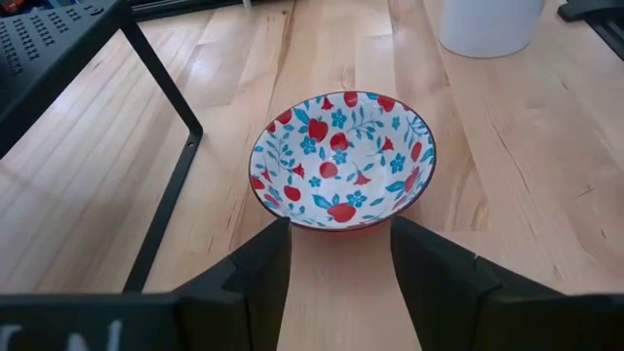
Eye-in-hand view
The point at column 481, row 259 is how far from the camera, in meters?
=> around 0.073 m
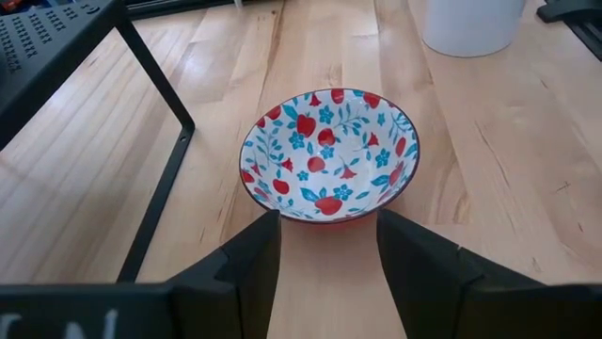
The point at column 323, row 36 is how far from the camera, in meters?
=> around 0.401 m
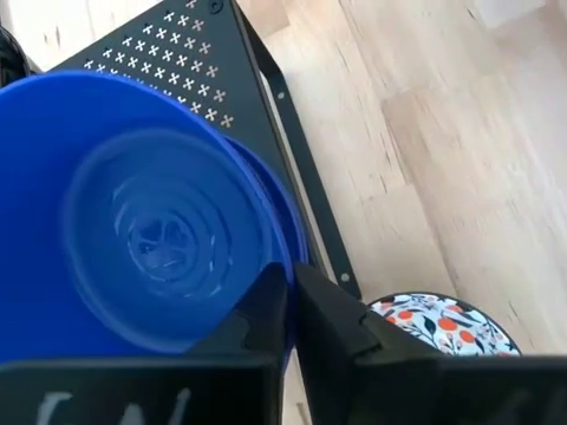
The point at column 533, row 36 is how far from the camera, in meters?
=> around 0.297 m
